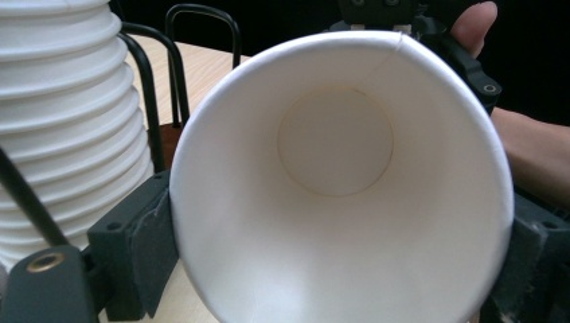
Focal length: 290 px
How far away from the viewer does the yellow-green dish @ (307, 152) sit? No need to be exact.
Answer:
not in this picture
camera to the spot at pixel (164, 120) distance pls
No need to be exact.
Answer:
around 13 inches
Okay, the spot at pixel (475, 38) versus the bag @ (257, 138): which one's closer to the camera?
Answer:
not found
